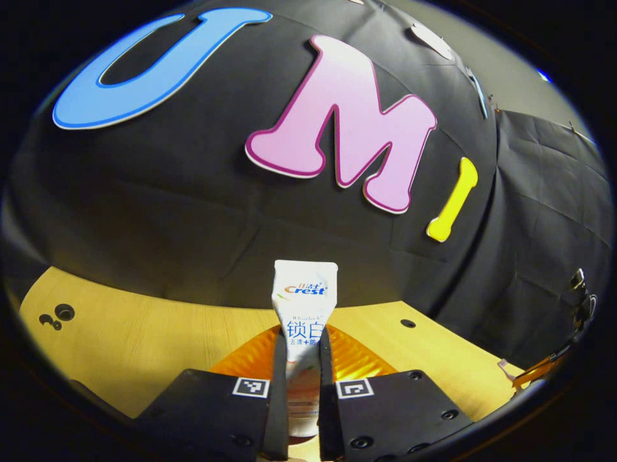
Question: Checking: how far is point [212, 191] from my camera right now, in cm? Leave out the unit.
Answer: 24.8

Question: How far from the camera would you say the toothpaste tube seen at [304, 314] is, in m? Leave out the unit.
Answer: 0.121

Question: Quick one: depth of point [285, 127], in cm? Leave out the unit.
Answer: 24.3

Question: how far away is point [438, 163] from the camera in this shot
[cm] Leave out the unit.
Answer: 40.7

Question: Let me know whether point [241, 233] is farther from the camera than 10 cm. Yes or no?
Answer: Yes.

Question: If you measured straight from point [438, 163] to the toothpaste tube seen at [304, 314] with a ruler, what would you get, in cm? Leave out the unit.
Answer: 49.4

